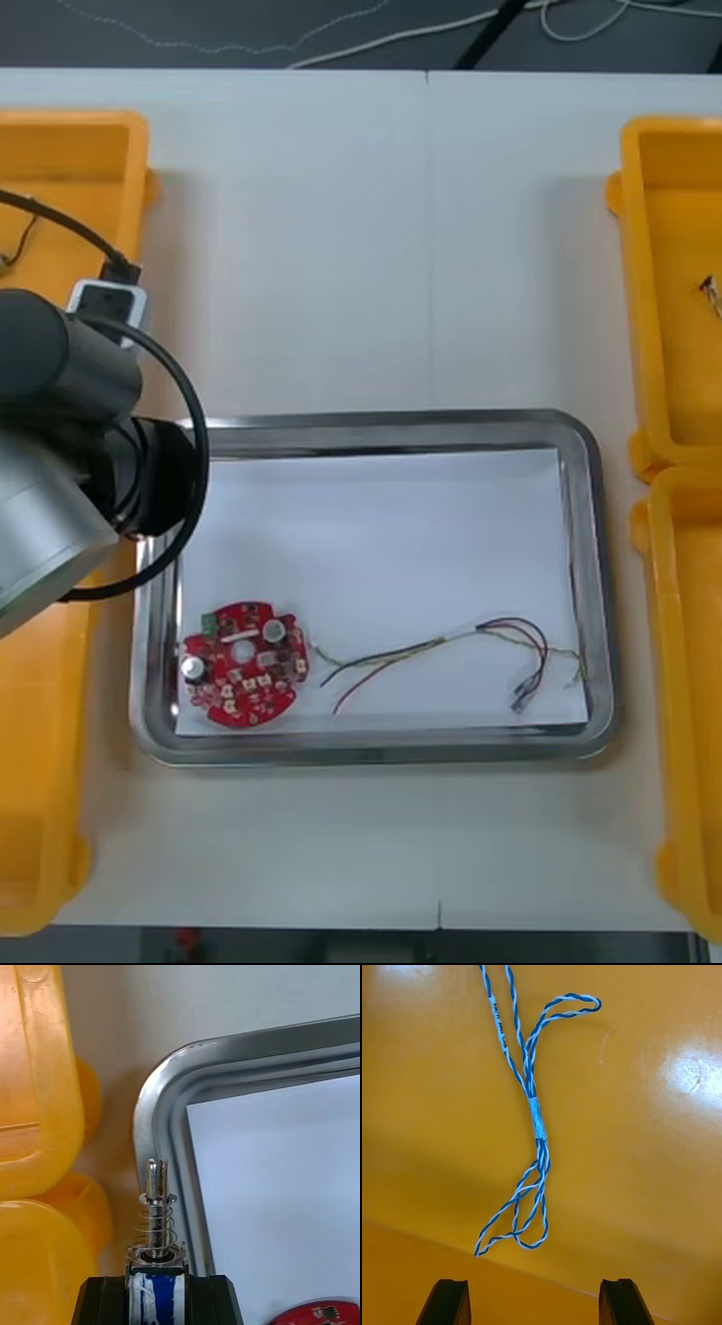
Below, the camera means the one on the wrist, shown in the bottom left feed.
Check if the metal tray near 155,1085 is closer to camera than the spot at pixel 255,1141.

Yes

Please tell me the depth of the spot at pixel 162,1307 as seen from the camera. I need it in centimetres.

9.7 cm

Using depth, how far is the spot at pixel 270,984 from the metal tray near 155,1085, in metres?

0.079 m

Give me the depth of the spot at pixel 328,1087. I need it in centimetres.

19.8 cm

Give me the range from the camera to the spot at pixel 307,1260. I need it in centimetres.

21.4 cm

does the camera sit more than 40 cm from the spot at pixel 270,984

No

